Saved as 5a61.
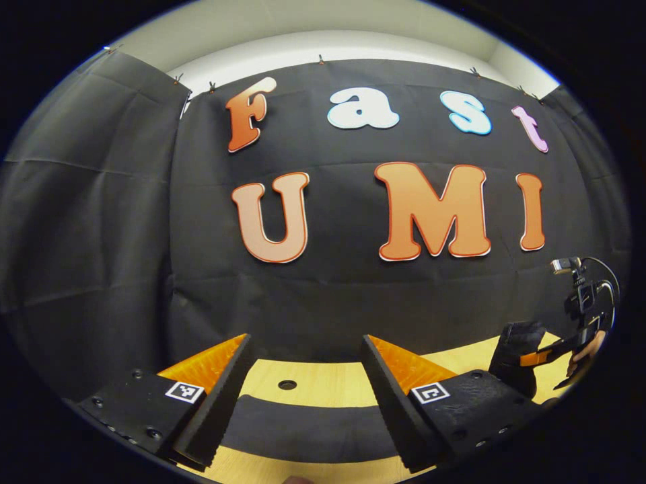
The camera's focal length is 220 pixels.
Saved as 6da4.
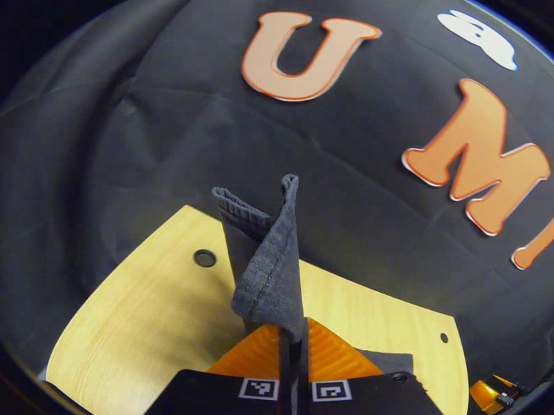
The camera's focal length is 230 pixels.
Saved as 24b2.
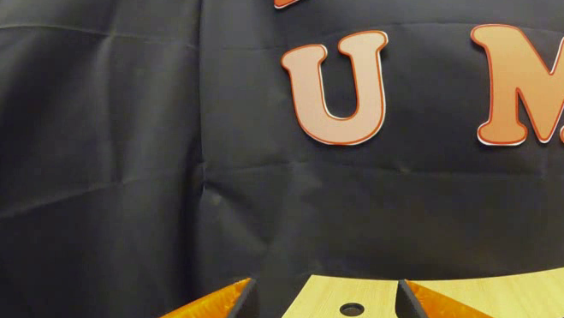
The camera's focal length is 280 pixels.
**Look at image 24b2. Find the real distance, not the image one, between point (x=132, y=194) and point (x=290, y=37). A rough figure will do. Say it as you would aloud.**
sixty-three centimetres

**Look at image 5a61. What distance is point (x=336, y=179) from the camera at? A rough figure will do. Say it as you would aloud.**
sixty-one centimetres

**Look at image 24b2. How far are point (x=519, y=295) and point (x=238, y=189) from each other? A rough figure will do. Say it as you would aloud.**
eighty-three centimetres

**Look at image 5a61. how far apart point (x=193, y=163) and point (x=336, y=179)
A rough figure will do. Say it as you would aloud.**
fifty-seven centimetres

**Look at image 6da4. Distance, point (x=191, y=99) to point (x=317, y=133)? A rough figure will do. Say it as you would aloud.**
thirty-three centimetres

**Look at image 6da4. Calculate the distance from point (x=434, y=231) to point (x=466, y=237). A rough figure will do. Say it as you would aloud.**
eleven centimetres

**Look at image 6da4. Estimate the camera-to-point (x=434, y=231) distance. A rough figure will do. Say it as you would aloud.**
forty-four centimetres

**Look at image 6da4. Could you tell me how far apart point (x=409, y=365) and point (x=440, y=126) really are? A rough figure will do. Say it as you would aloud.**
sixty-eight centimetres

